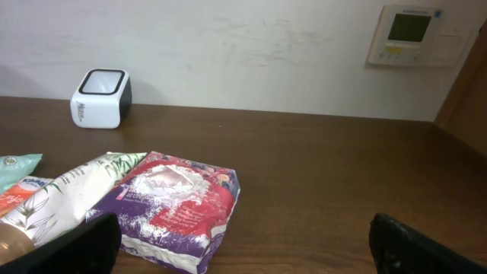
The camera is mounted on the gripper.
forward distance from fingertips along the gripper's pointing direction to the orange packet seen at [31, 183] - 18.2 cm.
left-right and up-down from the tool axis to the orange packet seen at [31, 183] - Left by 26.6 cm; down by 11.2 cm.
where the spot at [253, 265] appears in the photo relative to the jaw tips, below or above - Below.
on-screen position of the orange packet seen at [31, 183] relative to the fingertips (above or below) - Above.
